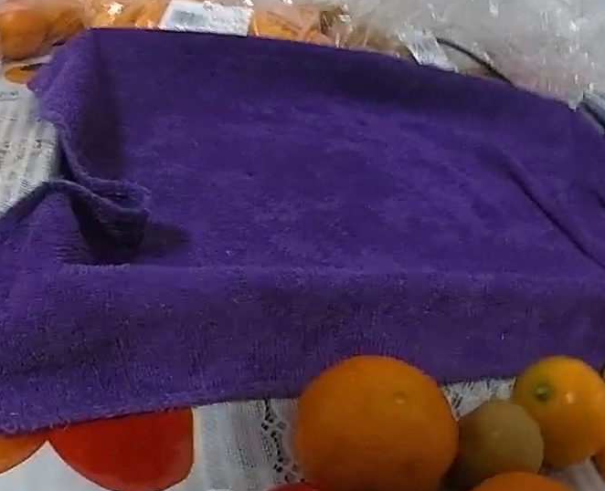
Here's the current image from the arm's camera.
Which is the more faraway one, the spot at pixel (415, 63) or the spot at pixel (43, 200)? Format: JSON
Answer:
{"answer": "spot at pixel (415, 63)"}
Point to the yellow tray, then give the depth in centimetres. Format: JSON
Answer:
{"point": null, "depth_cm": null}
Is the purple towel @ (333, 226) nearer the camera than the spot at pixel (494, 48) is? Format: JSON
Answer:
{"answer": true}
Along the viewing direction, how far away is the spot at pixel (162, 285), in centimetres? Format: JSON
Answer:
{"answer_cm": 12.7}
